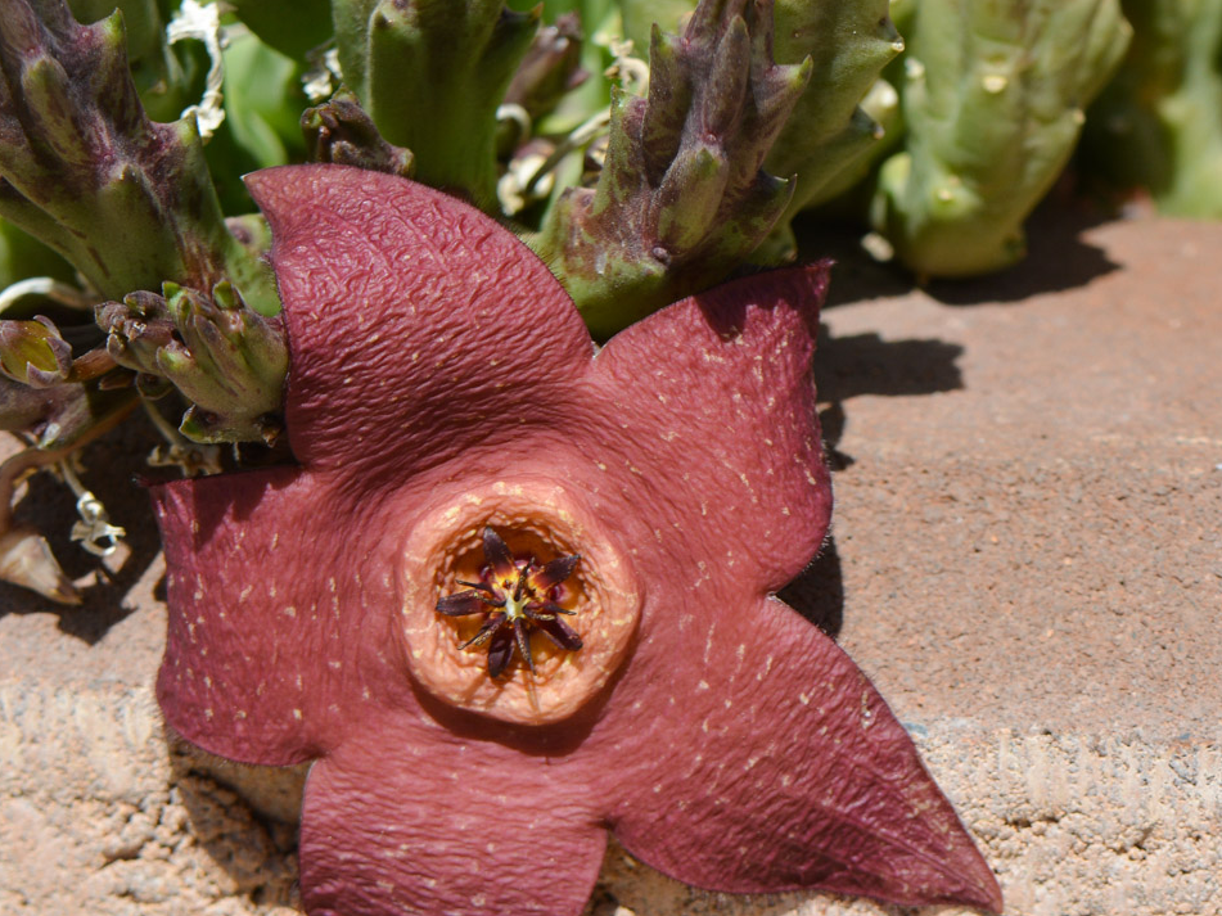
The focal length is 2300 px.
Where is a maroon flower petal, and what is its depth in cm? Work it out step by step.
Pixel: (778, 774)
Endpoints: (622, 694), (997, 885)
Size in pixels = sqrt((997 - 622)^2 + (885 - 694)^2) = 421 px
True size: about 3.5 cm
Depth = focal length * true size / size in pixels = 2300 * 3.5 / 421 = 19.1 cm
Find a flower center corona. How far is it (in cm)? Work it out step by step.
Pixel: (517, 603)
Endpoints: (454, 496), (577, 708)
Size in pixels = sqrt((577 - 454)^2 + (708 - 496)^2) = 245 px
True size: about 2.0 cm
Depth = focal length * true size / size in pixels = 2300 * 2.0 / 245 = 18.8 cm
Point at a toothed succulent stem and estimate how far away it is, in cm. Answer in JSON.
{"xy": [85, 135], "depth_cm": 19.2}
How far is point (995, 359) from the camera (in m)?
0.24
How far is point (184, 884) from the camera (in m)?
0.21
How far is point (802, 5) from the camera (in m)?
0.20
